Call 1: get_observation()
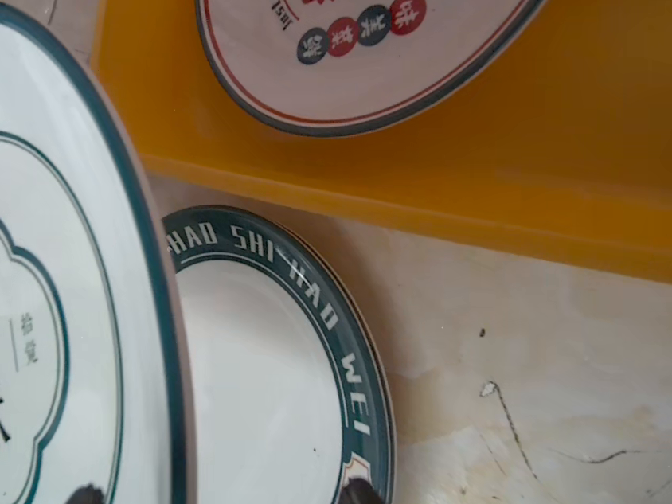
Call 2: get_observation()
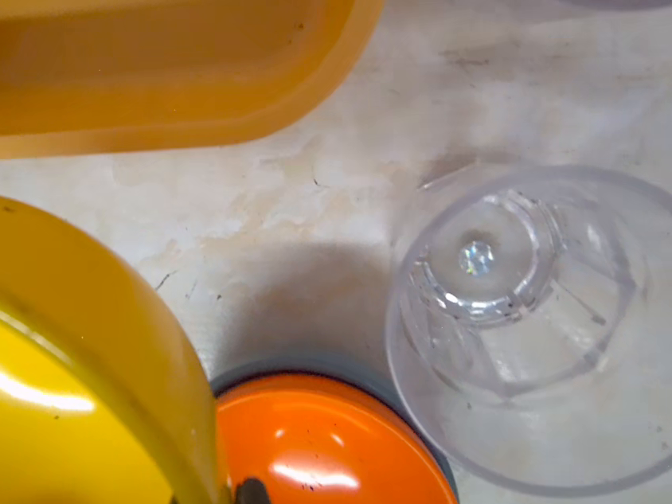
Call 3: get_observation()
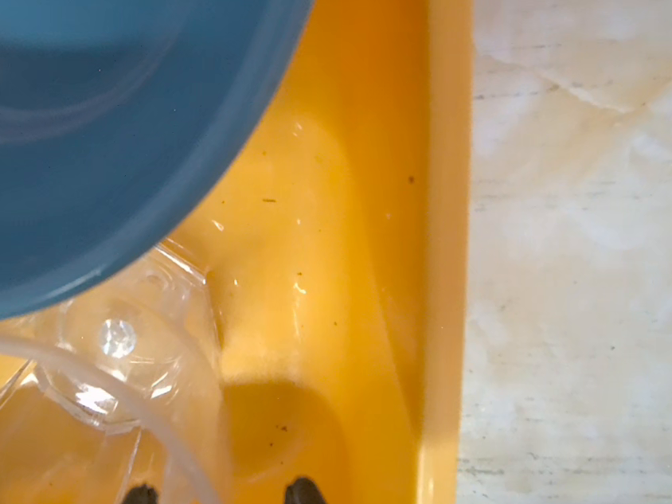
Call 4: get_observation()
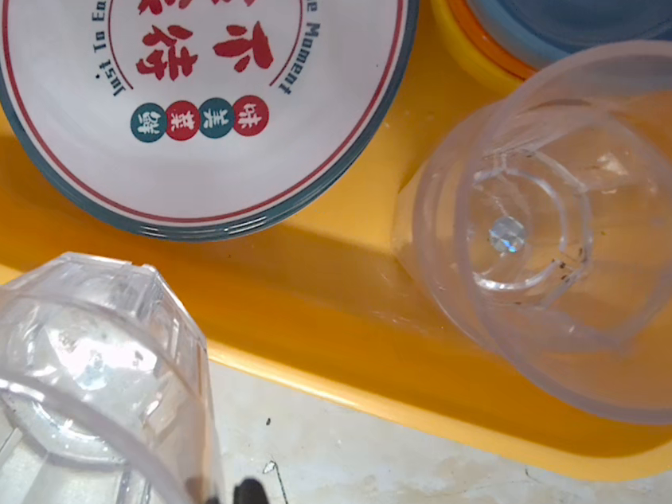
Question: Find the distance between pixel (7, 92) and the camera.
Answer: 22.2 centimetres

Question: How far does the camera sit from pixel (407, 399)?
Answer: 21.6 centimetres

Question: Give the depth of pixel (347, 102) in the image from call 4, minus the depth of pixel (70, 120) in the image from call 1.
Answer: 13.7 centimetres

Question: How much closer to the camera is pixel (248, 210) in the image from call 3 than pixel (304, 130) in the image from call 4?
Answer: 7.6 centimetres

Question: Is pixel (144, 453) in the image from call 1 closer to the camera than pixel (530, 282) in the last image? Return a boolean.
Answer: True

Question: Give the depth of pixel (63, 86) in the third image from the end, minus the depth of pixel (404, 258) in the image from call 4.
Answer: -4.6 centimetres

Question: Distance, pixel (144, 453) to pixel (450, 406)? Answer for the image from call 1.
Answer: 17.1 centimetres

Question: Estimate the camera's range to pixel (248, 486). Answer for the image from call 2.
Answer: 9.2 centimetres

